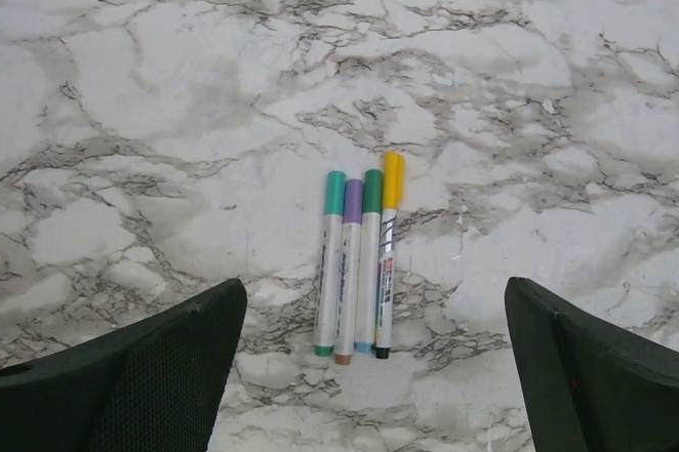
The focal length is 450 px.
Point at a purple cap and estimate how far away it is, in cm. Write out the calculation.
Location: (355, 183)
Edges: (352, 223), (354, 180)
Apparent size = sqrt((354 - 352)^2 + (223 - 180)^2) = 43 px
Physical size ≈ 3.0 cm
Depth = focal length * physical size / apparent size = 450 * 3.0 / 43 = 31.4 cm
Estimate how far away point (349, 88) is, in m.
0.321
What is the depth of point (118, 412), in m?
0.079
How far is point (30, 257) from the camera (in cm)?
27.1
